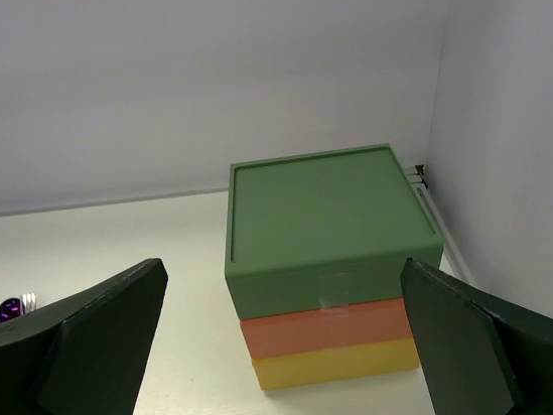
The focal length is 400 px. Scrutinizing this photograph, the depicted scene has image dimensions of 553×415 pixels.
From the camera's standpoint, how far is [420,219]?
0.374 meters

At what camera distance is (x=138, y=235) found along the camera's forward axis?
0.748m

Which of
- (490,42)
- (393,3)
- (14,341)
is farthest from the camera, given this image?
(393,3)

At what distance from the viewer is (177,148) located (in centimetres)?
79.8

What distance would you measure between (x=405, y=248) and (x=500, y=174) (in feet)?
0.931

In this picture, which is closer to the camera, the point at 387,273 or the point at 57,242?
the point at 387,273

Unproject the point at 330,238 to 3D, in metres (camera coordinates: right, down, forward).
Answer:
(0.051, 0.029, 0.370)

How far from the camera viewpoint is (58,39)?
0.654 metres

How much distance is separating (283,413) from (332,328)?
5.34 inches

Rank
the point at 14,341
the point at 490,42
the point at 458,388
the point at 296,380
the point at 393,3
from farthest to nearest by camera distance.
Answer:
the point at 393,3 > the point at 490,42 > the point at 296,380 > the point at 458,388 > the point at 14,341

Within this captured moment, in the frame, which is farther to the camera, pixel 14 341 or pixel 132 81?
pixel 132 81

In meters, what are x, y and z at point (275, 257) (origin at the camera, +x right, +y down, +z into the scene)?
(-0.001, 0.045, 0.359)

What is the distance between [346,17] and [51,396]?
68.2 centimetres

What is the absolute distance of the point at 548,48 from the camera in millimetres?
417

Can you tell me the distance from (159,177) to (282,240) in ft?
1.759

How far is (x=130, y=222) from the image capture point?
78.1cm

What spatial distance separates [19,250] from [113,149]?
0.854 feet

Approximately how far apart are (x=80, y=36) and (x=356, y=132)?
515 millimetres

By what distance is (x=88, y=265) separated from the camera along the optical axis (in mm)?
700

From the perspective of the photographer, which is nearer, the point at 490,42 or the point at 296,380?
the point at 296,380

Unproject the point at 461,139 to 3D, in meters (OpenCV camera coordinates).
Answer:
(0.305, -0.112, 0.648)

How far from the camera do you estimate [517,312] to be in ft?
0.292

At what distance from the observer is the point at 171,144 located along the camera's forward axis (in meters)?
0.790
